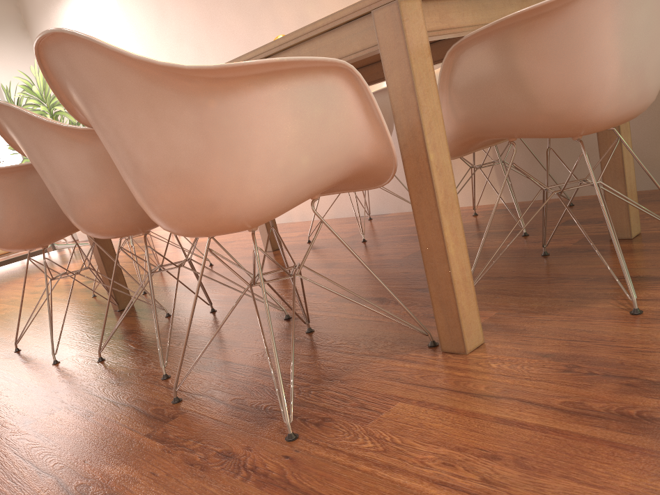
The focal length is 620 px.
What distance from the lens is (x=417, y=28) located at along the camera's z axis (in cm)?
133

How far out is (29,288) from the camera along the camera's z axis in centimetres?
453

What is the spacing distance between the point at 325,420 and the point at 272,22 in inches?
133

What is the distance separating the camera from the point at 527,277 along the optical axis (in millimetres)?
1905

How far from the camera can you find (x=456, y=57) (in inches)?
60.2

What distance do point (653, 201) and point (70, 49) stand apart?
2215 millimetres

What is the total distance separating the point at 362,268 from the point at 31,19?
7.85 meters

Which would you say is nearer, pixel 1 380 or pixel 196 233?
pixel 196 233

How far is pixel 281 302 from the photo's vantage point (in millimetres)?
2342

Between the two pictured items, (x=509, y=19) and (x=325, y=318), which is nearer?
(x=509, y=19)

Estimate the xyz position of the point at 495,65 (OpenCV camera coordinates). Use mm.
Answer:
(388, -424, 1484)

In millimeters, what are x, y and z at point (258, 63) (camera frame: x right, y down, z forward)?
(-123, -313, 1090)

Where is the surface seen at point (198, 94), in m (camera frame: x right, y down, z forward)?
(-0.24, -0.27, 1.14)

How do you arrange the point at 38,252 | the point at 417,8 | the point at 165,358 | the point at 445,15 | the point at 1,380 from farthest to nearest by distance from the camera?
1. the point at 38,252
2. the point at 1,380
3. the point at 165,358
4. the point at 445,15
5. the point at 417,8

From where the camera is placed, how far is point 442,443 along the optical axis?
1.07 m

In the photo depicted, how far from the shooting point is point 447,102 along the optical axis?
1595mm

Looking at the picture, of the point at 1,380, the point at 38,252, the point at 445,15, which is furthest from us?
the point at 38,252

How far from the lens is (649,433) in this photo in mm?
952

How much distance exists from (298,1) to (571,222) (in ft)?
7.55

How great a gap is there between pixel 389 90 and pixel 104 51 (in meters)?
0.58

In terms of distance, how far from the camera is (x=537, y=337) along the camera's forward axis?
1.43 metres

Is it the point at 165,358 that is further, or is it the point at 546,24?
the point at 165,358

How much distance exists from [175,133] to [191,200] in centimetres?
14
